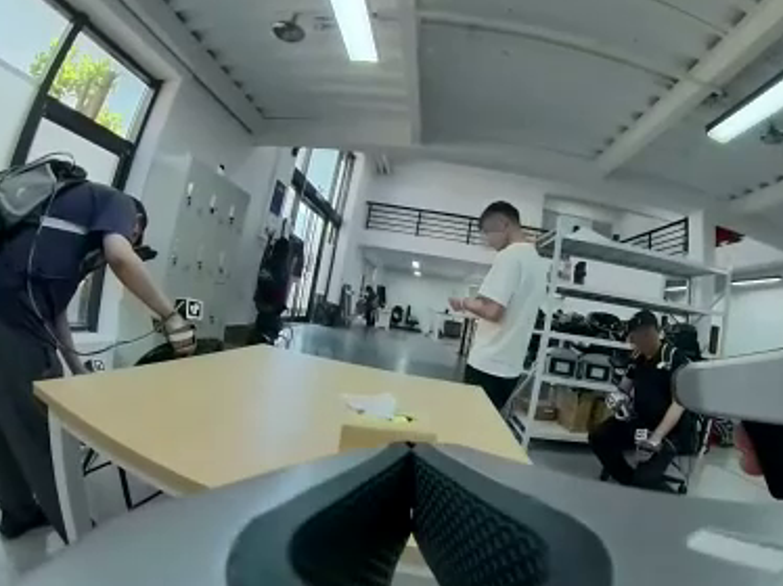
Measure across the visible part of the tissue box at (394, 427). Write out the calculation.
Real size ≈ 14.0 cm
Edge pixels: (342, 432), (426, 424)
Apparent size = √((426 - 342)² + (432 - 424)²) = 84 px
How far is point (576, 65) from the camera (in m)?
1.74
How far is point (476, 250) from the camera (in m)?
5.00
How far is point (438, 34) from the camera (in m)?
1.74
